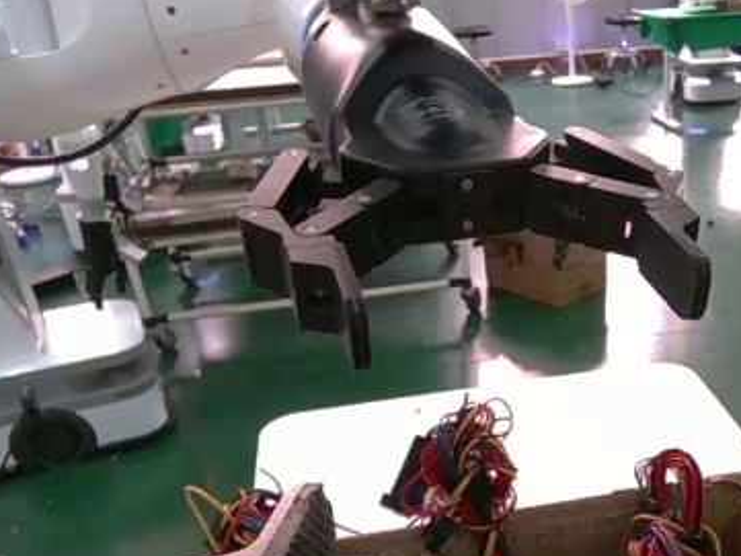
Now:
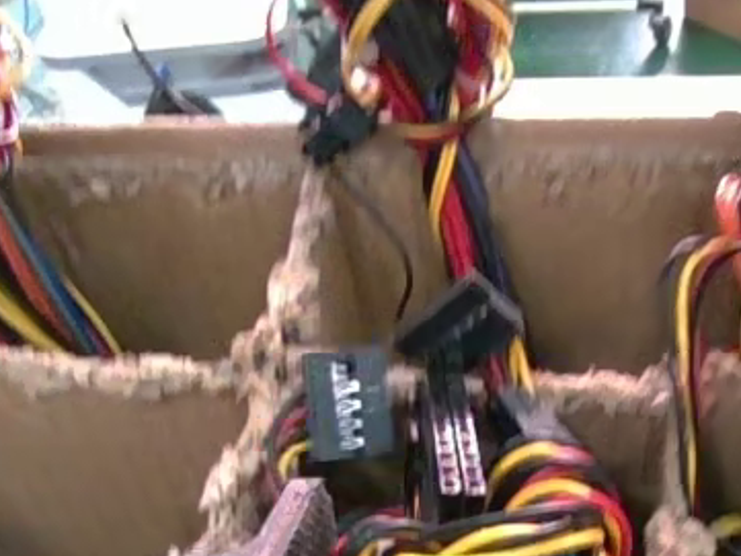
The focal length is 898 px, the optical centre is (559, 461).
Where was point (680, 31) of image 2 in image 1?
[489, 298]
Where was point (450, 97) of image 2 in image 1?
[492, 510]
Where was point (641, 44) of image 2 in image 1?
[456, 309]
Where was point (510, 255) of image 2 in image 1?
out of view
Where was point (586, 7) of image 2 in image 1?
[402, 288]
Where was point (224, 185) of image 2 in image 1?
out of view
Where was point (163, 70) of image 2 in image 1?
[29, 391]
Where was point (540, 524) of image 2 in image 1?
out of view
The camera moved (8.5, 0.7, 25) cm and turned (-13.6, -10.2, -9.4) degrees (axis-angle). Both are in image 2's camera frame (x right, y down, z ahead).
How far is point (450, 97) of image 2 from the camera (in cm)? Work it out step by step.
Same point in image 1: (492, 510)
Lens distortion: small
Corrected for the turn = (492, 510) rotated by (13.6, 10.2, 9.4) degrees = (663, 297)
Shift in x = 663 - 450 = 213 px
Pixels from centre = 663 - 559 = 104 px
Depth = (focal length * move right - pixels from centre * move ahead) / shift = (898 * 8.5 - 104 * 25) / 213 = (7633 - 2600) / 213 = 5033 / 213 = 23.6 cm
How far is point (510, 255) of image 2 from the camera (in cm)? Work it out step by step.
Same point in image 1: out of view, so can't triangulate
Depth by eye: about 26.4 cm
